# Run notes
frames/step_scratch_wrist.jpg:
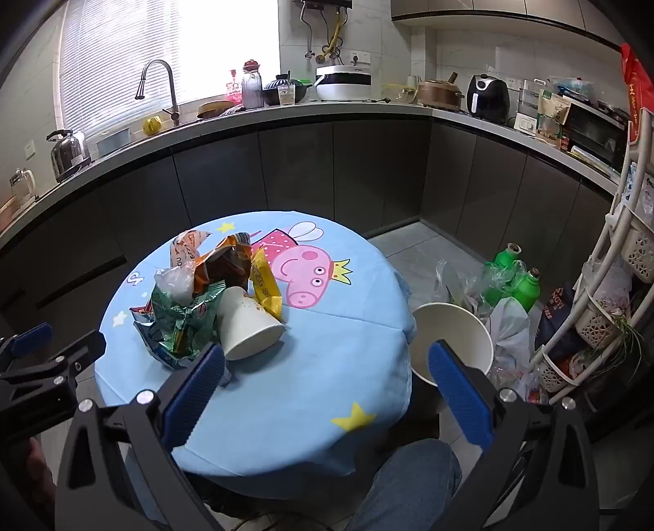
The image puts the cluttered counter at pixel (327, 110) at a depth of 91.9 centimeters.
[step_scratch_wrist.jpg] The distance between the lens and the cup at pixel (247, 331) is 27.7 centimeters.
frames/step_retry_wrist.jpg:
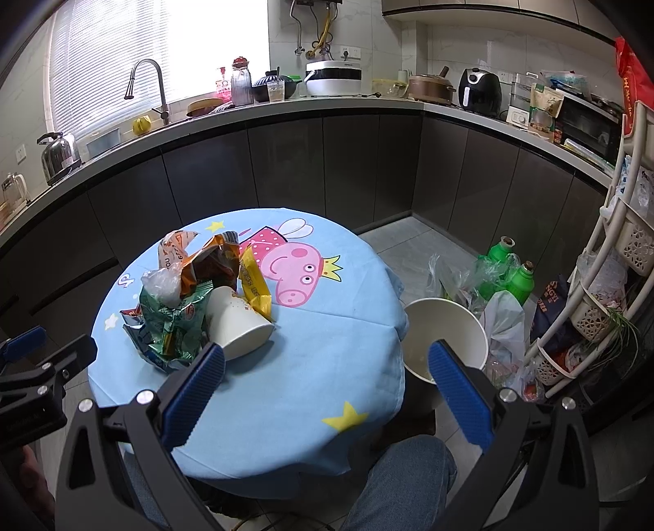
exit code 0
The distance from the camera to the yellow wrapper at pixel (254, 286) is 35.0 centimeters.
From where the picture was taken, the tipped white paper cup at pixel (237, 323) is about 27.7 centimeters away.
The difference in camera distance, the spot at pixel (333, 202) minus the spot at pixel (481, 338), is 84.7 centimeters.
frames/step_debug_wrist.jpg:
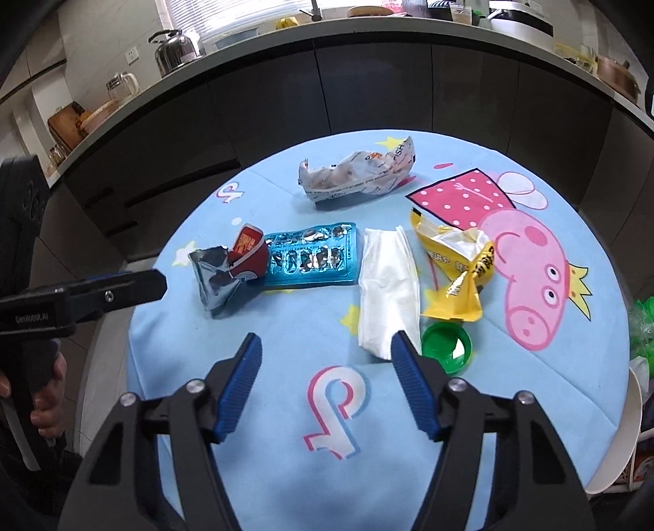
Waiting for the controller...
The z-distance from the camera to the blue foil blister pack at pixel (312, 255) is 21.3 centimeters.
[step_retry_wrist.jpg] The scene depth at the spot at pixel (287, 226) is 53.0 centimeters.
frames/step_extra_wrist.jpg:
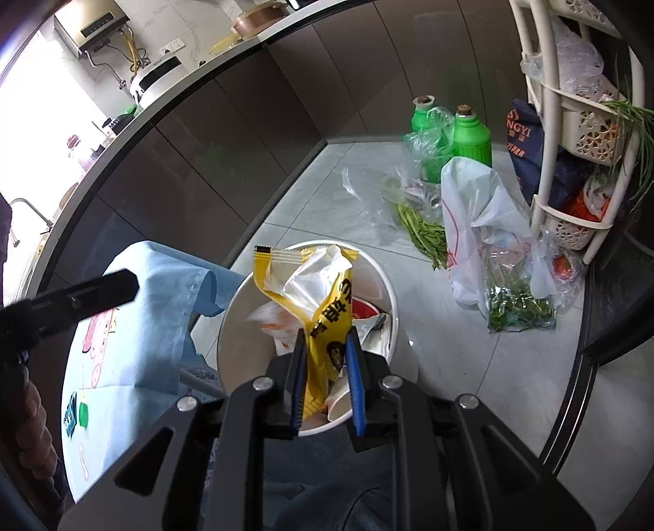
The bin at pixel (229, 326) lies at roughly 27.1 centimeters from the camera.
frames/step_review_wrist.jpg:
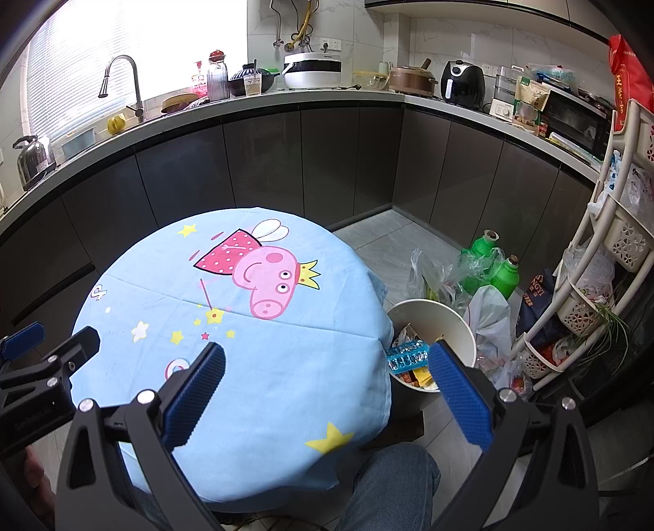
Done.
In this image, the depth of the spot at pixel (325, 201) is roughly 129.8 centimeters.
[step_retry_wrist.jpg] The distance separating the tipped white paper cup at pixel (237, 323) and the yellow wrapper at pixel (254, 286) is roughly 8.3 centimeters.
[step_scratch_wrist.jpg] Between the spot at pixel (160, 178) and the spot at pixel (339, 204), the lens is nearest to the spot at pixel (160, 178).
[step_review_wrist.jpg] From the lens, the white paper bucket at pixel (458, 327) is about 44.6 centimeters away.
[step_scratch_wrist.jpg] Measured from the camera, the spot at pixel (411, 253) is 141.4 centimeters away.
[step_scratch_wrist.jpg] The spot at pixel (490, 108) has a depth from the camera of 101.7 centimeters.
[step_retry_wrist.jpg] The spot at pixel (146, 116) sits 84.8 centimeters from the camera.
